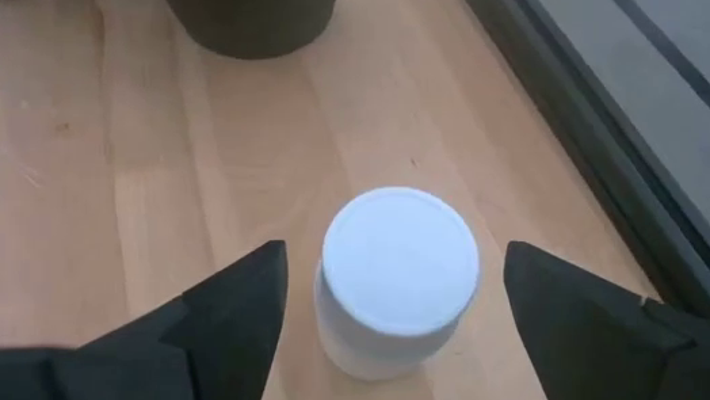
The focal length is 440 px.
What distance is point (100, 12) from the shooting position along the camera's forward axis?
224 mm

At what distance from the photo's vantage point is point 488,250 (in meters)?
0.177

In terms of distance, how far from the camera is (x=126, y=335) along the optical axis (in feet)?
0.206

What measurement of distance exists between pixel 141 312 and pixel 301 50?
140 mm

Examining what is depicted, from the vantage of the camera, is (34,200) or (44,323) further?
(34,200)

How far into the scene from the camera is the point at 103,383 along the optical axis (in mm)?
41

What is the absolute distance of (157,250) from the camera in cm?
16.9

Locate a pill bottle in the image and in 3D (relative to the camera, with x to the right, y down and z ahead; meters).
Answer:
(394, 280), at (0.009, 0.018, 0.097)

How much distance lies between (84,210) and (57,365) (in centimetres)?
16.1

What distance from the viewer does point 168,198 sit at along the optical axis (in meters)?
0.179

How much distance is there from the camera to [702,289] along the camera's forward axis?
155mm

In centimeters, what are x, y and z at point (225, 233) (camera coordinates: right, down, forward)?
(-5.1, 1.3, 17.4)

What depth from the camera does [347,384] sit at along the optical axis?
15.2 cm

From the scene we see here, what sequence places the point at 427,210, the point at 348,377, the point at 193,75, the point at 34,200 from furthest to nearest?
the point at 193,75, the point at 34,200, the point at 348,377, the point at 427,210

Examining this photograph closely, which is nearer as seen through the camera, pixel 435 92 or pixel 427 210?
pixel 427 210

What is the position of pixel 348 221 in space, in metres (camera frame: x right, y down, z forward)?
(-0.001, 0.005, 0.105)

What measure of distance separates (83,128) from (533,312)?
0.636ft

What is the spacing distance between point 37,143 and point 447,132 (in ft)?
0.590
